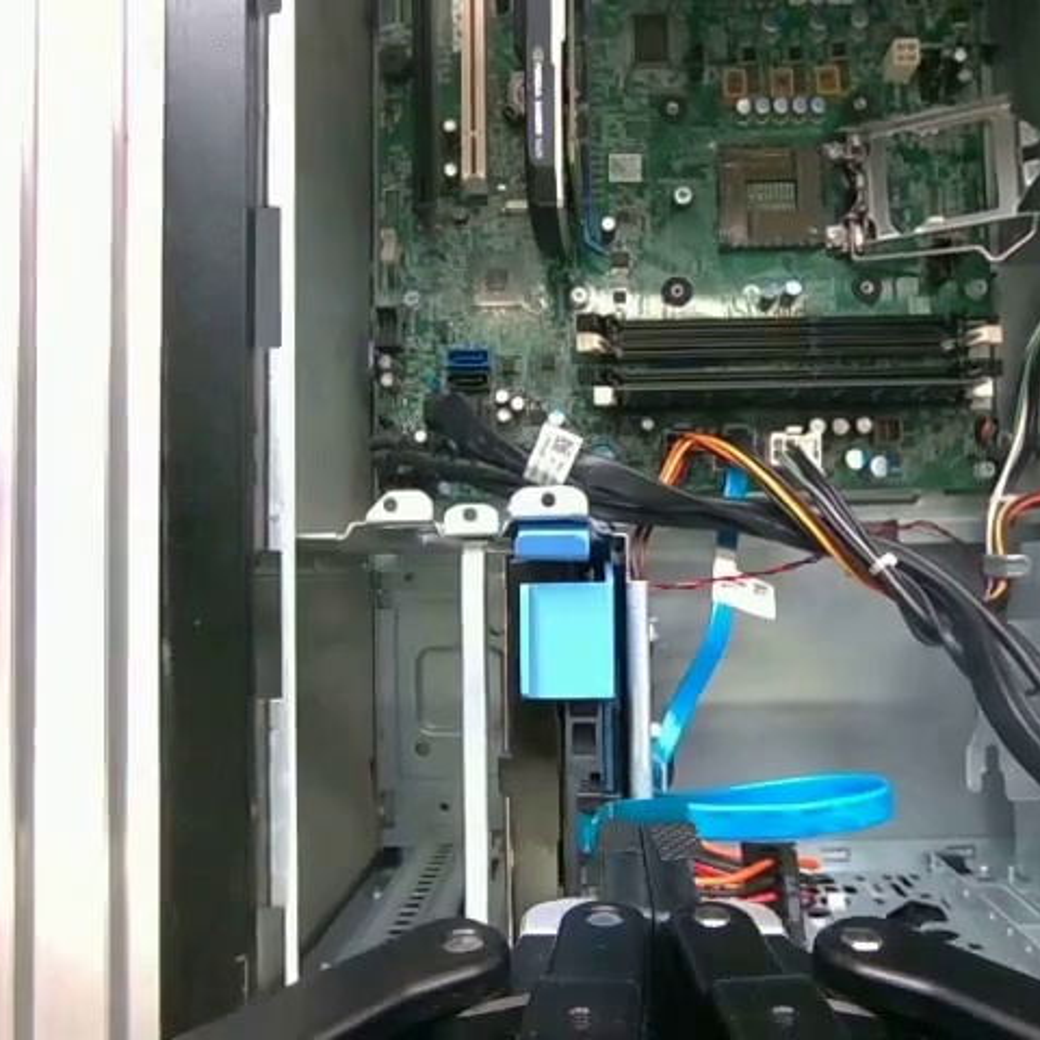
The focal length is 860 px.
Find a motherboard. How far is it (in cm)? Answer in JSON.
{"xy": [631, 248], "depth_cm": 34.1}
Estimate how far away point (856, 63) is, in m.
0.342
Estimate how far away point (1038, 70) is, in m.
0.313
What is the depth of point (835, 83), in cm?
33.6
